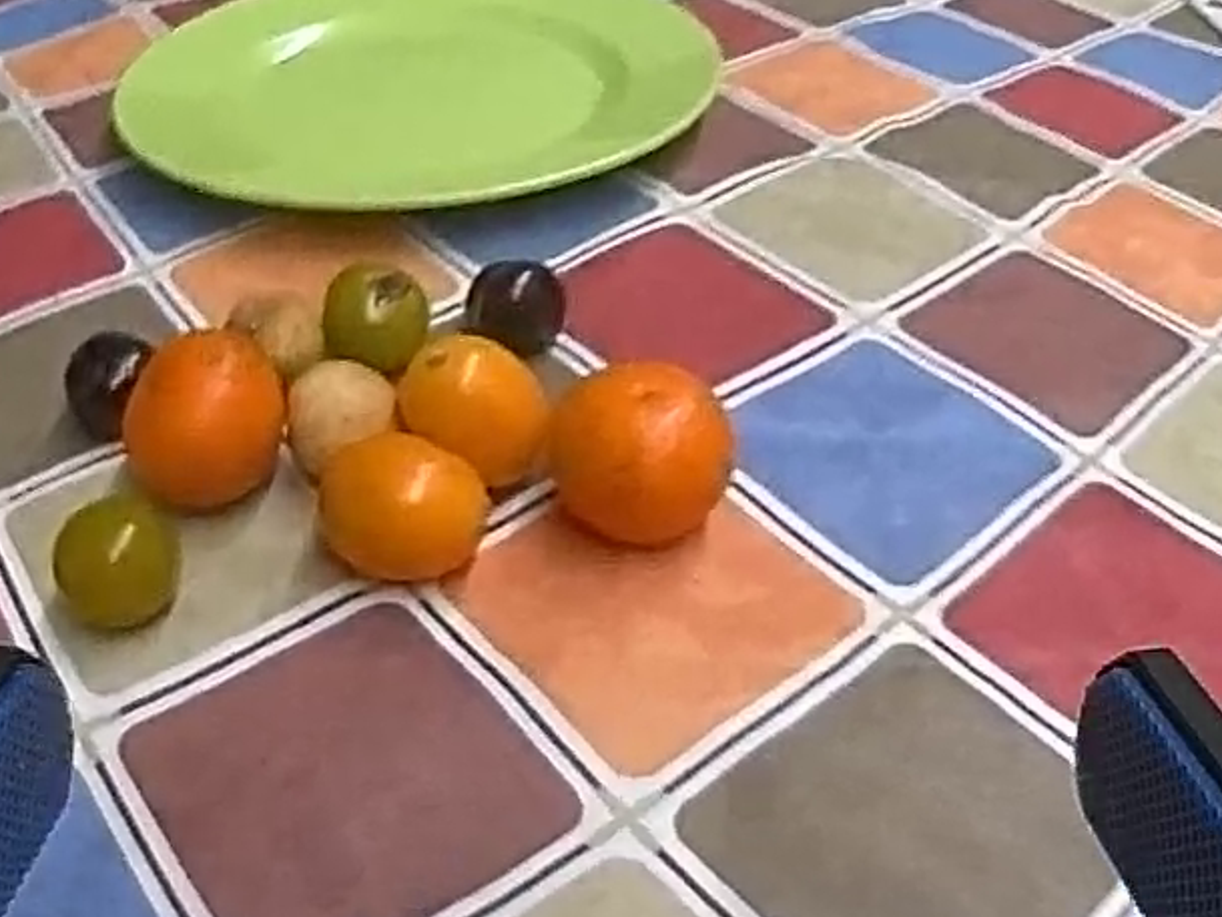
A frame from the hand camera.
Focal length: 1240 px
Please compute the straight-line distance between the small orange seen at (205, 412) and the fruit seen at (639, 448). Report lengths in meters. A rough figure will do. 0.09 m.
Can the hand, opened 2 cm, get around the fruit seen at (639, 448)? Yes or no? No.
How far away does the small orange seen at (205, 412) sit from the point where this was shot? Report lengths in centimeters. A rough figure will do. 25 cm.
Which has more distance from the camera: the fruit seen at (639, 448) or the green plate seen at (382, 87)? The green plate.
